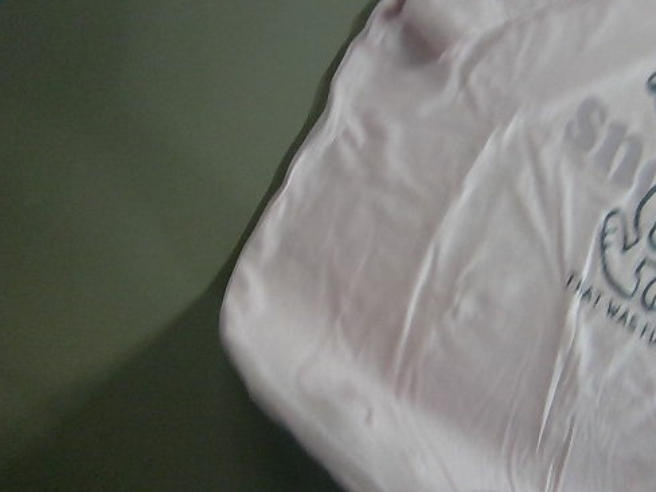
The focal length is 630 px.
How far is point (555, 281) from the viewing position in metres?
0.38

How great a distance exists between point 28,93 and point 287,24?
0.14 metres

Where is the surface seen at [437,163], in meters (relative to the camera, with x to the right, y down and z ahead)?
(0.064, -0.049, 0.364)

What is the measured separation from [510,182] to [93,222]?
0.24 meters

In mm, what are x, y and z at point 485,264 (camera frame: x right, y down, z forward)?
(94, 11, 370)

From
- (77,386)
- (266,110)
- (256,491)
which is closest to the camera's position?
(77,386)

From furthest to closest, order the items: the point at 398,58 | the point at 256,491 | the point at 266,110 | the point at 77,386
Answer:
the point at 398,58 → the point at 266,110 → the point at 256,491 → the point at 77,386

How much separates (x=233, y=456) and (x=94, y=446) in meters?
0.07

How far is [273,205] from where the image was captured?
339 mm

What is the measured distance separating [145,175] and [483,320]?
0.21 m

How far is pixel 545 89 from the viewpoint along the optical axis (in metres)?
0.38

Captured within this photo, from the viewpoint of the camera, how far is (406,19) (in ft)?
1.22

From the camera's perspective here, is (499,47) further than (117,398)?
Yes

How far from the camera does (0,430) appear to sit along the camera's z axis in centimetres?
28.8

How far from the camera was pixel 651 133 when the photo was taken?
411 millimetres

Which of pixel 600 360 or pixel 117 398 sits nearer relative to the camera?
pixel 117 398

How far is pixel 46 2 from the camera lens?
0.31 metres

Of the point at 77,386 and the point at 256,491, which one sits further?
the point at 256,491

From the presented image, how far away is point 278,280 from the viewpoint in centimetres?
33.6

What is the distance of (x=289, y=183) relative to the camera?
34.4cm

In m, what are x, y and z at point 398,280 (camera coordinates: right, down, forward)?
(0.040, 0.019, 0.353)

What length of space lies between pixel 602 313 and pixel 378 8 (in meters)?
0.24

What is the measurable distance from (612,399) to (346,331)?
0.18 m
